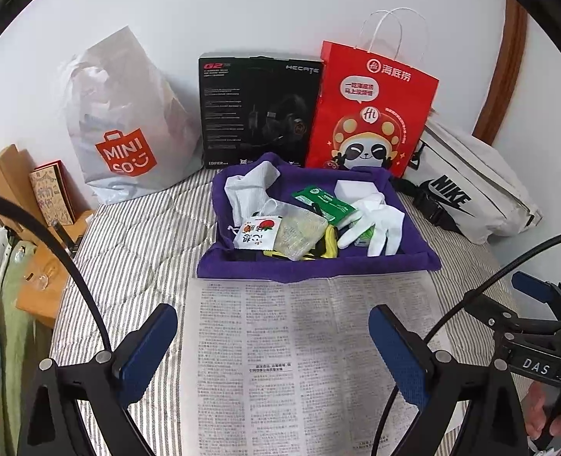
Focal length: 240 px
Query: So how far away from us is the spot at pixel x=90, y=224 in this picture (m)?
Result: That's 0.351 meters.
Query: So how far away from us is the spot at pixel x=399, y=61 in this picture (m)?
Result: That's 0.373 meters.
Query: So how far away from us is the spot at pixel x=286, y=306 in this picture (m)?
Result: That's 0.294 meters.
